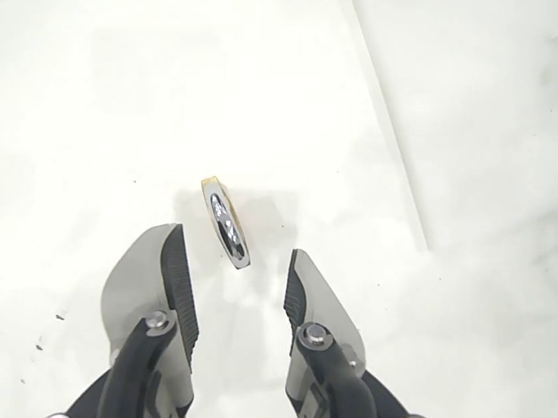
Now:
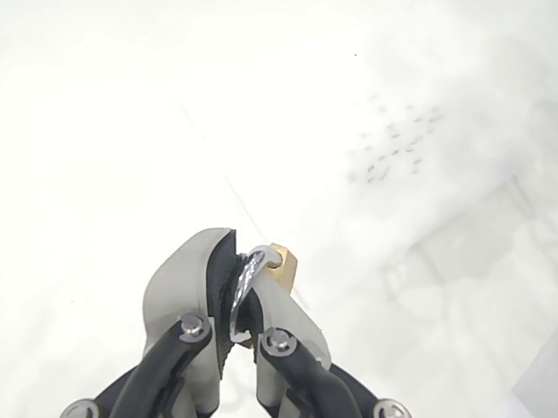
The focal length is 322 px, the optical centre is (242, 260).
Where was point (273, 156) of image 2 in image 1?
[444, 18]
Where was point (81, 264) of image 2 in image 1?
[150, 134]
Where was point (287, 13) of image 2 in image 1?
out of view
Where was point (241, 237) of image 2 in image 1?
[370, 133]
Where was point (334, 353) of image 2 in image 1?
[447, 311]
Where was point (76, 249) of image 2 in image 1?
[145, 111]
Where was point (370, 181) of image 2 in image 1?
out of view
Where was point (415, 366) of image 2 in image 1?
[536, 347]
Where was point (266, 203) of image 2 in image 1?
[418, 89]
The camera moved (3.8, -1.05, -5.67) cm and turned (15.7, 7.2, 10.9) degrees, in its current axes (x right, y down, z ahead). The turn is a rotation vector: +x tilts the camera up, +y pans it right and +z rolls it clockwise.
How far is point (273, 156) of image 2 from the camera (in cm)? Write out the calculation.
Same point in image 1: (444, 18)
Lens distortion: too large to triangulate
Estimated depth ~ 25.9 cm
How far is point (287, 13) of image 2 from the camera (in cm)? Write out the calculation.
Same point in image 1: out of view, so can't triangulate
Estimated depth ~ 27.5 cm
